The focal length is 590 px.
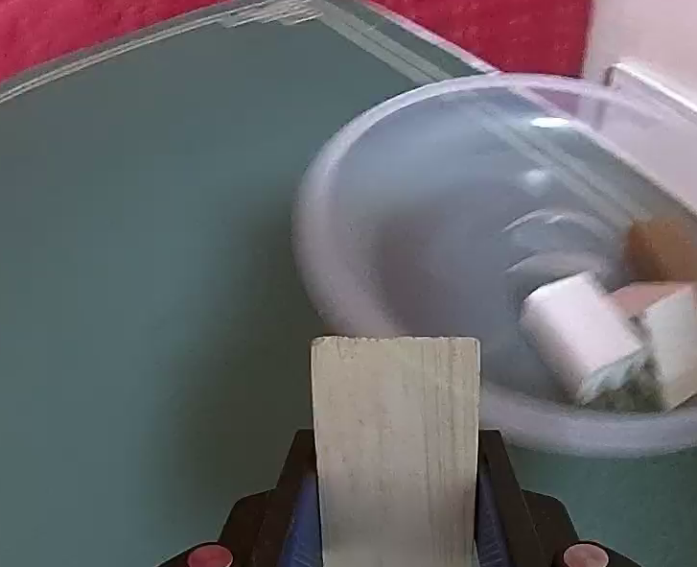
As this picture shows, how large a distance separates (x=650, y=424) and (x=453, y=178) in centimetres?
17.0

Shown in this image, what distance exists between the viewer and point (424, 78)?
37.9 cm

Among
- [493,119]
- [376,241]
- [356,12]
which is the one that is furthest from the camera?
[356,12]

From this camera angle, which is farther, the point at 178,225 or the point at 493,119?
the point at 493,119

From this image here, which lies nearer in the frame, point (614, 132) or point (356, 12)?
point (614, 132)

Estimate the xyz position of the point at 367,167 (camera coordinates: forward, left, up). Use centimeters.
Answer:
(27.0, -0.8, 5.4)

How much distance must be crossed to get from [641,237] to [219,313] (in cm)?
18.6

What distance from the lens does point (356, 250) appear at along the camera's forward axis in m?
0.241

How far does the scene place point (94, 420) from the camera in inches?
8.33

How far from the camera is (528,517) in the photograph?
0.277 ft

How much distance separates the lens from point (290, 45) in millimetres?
424

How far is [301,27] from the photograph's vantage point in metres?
0.449

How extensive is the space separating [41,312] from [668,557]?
27.7cm

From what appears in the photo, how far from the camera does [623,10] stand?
78.4 cm

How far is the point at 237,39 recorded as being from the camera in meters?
0.441

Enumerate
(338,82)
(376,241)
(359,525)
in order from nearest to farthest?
(359,525), (376,241), (338,82)

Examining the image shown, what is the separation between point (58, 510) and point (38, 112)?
31.9cm

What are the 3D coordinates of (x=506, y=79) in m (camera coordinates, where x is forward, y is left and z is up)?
(0.304, -0.086, 0.113)

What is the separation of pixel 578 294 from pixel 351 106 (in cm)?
20.2

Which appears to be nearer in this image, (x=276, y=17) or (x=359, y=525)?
(x=359, y=525)

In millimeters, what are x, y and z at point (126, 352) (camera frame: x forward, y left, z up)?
(234, 93, -28)

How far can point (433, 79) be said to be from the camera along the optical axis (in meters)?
0.377

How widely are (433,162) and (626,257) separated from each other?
0.353 feet
